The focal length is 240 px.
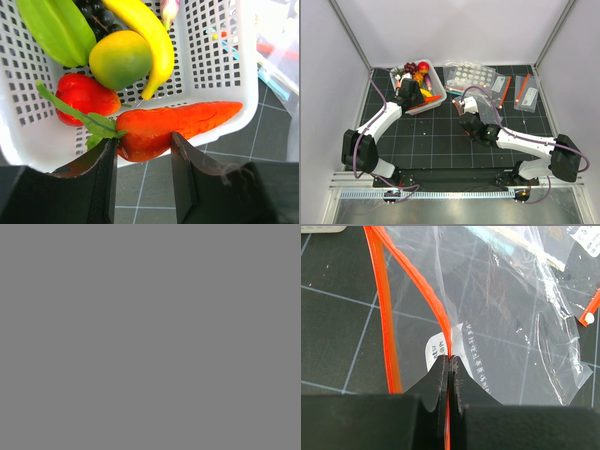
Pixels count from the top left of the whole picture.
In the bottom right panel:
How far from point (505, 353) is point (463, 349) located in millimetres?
56

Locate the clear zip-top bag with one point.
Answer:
(499, 311)

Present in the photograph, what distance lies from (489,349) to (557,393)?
0.110m

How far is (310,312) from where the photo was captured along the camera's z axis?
11.02 inches

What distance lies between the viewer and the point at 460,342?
304 millimetres

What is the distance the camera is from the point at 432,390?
90 mm

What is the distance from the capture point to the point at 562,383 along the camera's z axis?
1.037 ft

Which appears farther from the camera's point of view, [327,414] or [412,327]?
[412,327]

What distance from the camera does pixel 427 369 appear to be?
0.955ft

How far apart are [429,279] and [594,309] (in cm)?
24.5

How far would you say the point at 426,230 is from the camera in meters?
0.332

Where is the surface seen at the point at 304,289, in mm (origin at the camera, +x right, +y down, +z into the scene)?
(-177, -59, 284)

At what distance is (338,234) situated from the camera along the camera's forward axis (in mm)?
307

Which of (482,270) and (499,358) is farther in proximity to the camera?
(482,270)

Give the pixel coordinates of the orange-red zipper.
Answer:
(422, 281)

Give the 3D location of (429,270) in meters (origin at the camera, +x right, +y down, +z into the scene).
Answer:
(-0.028, -0.093, 0.322)

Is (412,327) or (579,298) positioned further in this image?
(579,298)

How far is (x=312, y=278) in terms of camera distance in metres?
0.289

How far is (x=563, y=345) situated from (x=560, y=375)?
0.043m
